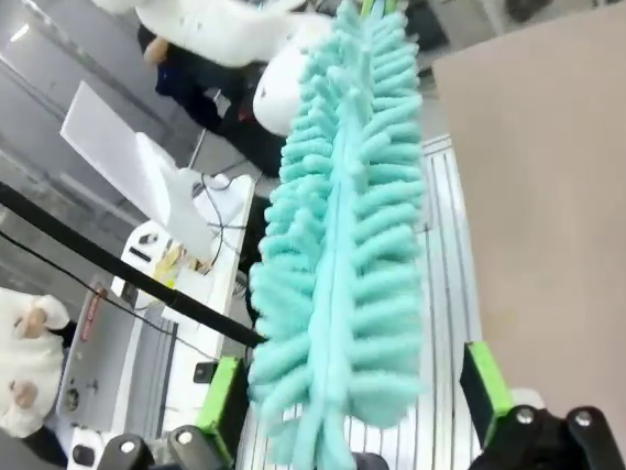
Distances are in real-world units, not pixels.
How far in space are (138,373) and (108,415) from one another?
125 millimetres

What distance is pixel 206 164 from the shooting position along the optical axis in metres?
3.065

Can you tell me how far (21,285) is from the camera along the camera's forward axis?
6.560ft

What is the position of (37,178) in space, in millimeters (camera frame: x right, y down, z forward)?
(-1843, -393, 2237)

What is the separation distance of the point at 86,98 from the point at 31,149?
2135mm

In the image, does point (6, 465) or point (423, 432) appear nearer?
point (423, 432)

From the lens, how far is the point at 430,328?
614 mm

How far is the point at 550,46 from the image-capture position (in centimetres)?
55.5

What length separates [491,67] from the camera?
0.623m

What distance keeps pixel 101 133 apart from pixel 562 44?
2.705 ft

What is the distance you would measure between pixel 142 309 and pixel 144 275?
619 mm

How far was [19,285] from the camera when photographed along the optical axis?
78.24 inches

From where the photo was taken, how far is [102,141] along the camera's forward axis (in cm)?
61.9

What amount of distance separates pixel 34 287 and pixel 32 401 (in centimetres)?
132.6

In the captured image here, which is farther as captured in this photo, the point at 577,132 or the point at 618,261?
the point at 577,132

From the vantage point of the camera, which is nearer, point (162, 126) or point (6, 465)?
point (6, 465)

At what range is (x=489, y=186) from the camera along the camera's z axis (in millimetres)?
518

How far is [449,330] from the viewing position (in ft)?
1.939

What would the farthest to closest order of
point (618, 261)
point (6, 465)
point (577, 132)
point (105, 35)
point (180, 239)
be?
point (105, 35)
point (6, 465)
point (180, 239)
point (577, 132)
point (618, 261)

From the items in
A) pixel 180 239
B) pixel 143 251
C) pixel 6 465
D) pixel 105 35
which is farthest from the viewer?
pixel 105 35

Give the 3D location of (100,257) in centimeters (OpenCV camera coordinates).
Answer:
(-20.7, 2.0, 35.4)

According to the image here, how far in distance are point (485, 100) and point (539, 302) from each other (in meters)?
0.357

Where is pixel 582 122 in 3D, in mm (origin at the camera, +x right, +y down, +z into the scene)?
(380, -160, 460)
